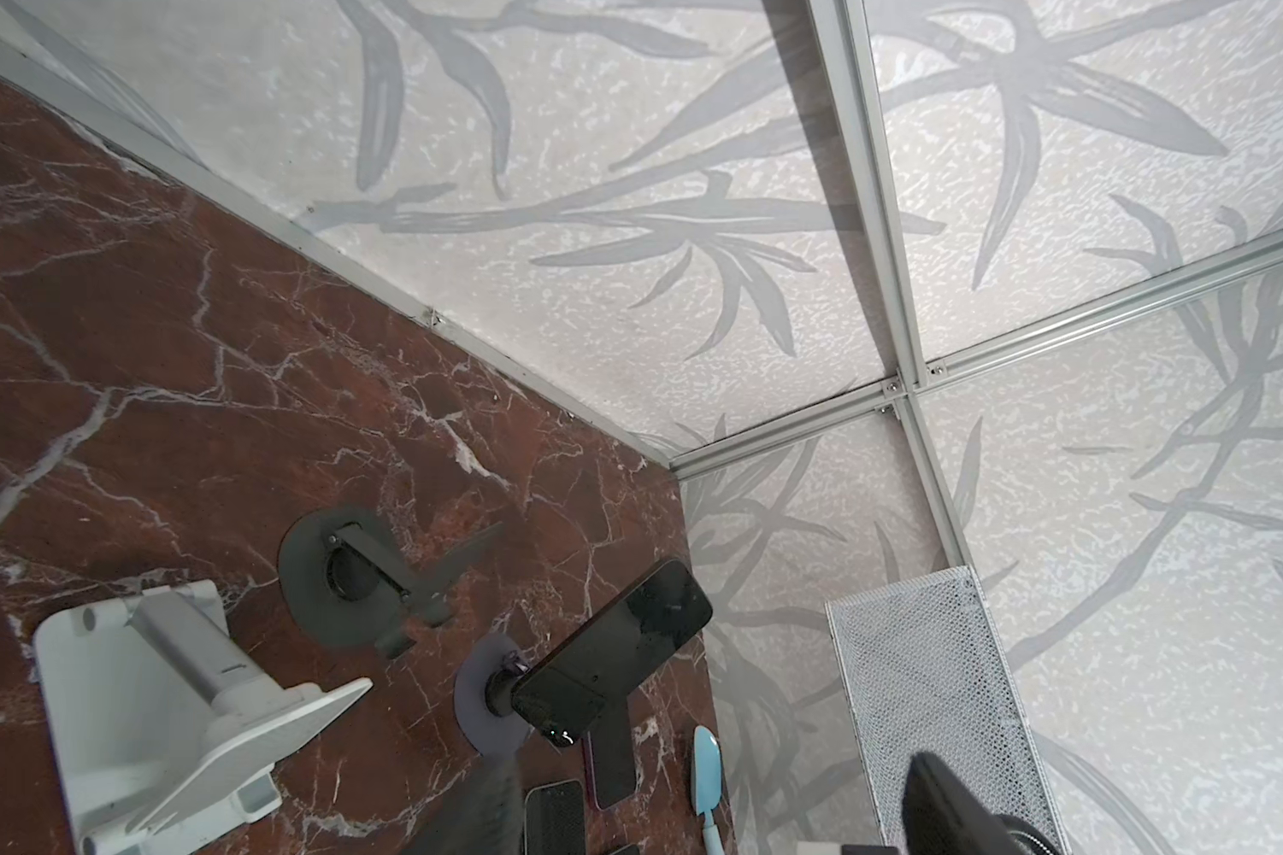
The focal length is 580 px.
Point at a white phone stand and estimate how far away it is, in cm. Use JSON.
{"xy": [172, 721], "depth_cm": 25.8}
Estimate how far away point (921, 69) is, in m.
0.424
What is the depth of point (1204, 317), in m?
0.722
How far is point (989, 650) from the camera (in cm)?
66.3
